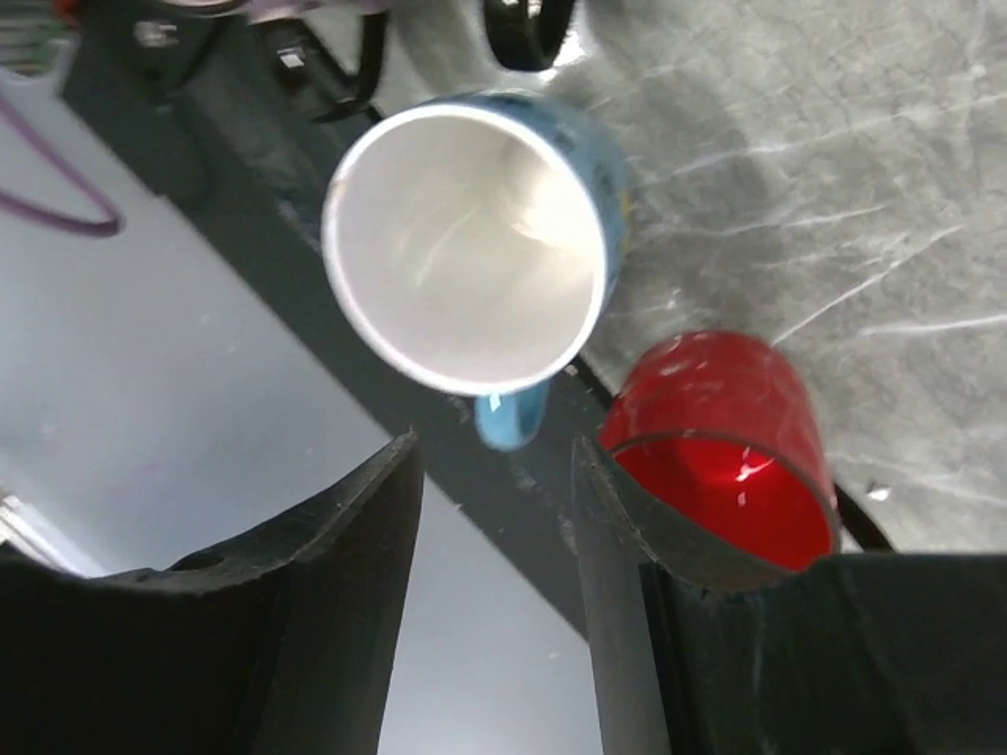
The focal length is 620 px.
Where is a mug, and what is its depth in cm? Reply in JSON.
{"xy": [532, 189], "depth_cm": 25.7}
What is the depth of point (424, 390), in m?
0.32
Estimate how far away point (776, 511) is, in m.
0.24
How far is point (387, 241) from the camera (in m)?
0.18
